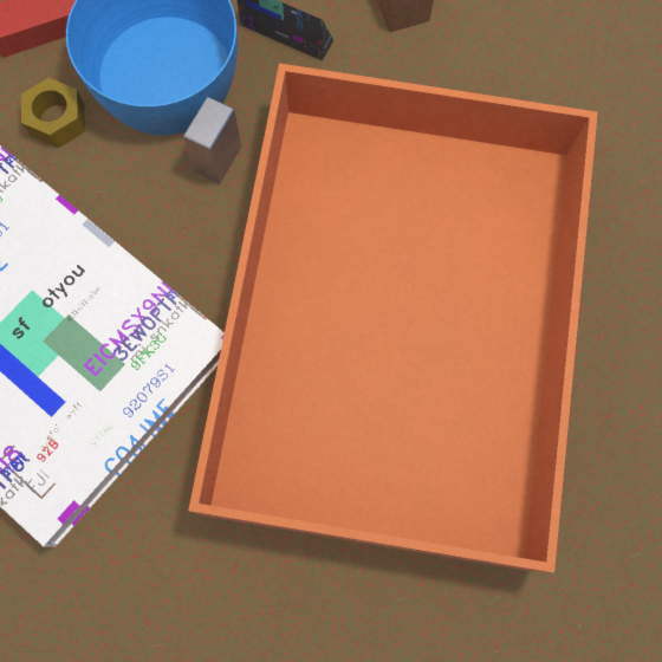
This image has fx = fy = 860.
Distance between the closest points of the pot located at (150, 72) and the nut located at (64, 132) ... 0.009m
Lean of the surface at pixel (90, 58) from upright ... 13°
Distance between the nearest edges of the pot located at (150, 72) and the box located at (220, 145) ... 0.005m
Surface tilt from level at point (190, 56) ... 0°
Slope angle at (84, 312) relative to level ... 0°
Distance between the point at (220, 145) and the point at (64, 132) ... 0.118m
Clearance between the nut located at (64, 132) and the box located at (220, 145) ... 0.085m
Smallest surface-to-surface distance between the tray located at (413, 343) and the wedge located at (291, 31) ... 0.043m
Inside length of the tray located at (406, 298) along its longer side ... 0.281m
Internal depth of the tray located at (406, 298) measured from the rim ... 0.054m
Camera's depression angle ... 75°
